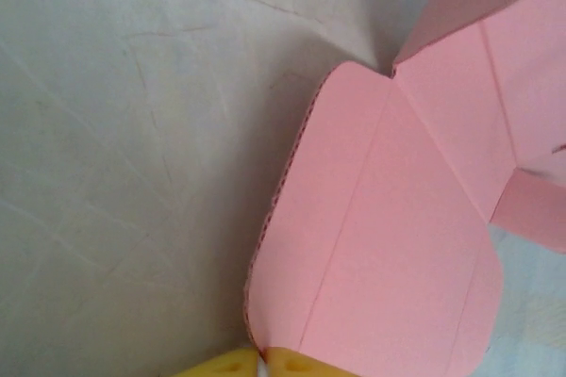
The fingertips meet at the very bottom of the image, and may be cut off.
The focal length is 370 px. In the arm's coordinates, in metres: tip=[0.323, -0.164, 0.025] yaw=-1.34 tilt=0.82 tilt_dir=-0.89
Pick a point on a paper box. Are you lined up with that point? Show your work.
Paper box: at (375, 280)
Going straight down, the gripper lands at: (248, 360)
Error right in the picture ≈ 0.057 m
Error up in the picture ≈ 0.010 m
Picture right, in the arm's axes = (cos(yaw), sin(yaw)) = (cos(-1.34), sin(-1.34)) = (0.229, -0.973)
Picture up, in the arm's axes = (-sin(yaw), cos(yaw)) = (0.973, 0.229)
Move = error right * picture right + error up * picture up = 0.057 * (0.229, -0.973) + 0.010 * (0.973, 0.229) = (0.023, -0.053) m
Target = tip + move = (0.323, -0.164) + (0.023, -0.053) = (0.346, -0.217) m
Length of the move = sqrt(0.023^2 + (-0.053)^2) = 0.058 m
Lined up (within 0.02 m)? 0.058 >= 0.02, so no
